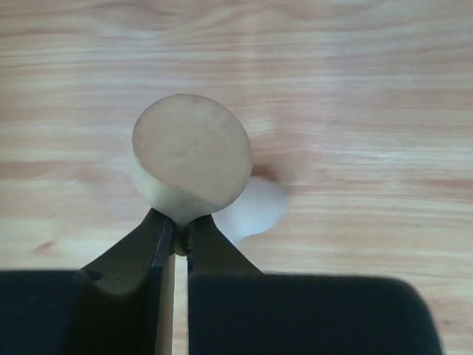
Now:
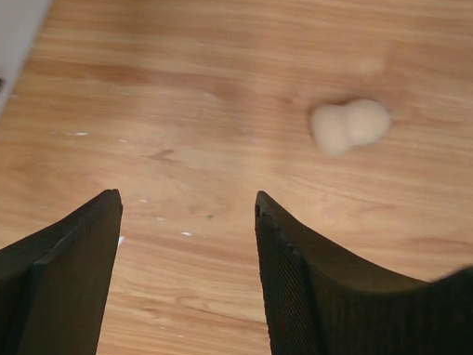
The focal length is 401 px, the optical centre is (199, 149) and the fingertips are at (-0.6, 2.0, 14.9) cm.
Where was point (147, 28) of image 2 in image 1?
out of view
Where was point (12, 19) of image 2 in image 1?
out of view
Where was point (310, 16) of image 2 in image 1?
[169, 75]
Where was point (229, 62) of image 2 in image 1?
[86, 143]
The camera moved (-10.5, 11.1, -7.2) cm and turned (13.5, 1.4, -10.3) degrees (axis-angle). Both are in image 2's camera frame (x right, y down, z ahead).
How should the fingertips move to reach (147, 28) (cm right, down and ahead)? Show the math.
Same point in image 1: out of view, so can't triangulate
Estimated depth ≈ 32.5 cm
Right of the camera = (x - centre x) × depth / focal length = (147 - 199) × 32.5 / 401 = -4.2 cm
Down from the camera = (y - centre y) × depth / focal length = (28 - 149) × 32.5 / 401 = -9.8 cm
From the fingertips = (right, down, depth) - fingertips = (-4.2, -9.8, 32.5) - (-0.6, 2.0, 14.9) = (-3.6, -11.8, 17.6) cm
Is that point where the fingertips would close? no
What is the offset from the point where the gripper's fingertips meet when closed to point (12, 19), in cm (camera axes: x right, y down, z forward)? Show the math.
Same point in image 1: out of view, so can't triangulate
Estimated depth ≈ 29.2 cm
Right of the camera ≈ -13.8 cm
Down from the camera ≈ -9.5 cm
From the fingertips = (right, down, depth) - fingertips = (-13.8, -9.5, 29.2) - (-0.6, 2.0, 14.9) = (-13.2, -11.5, 14.3) cm
Is that point where the fingertips would close? no
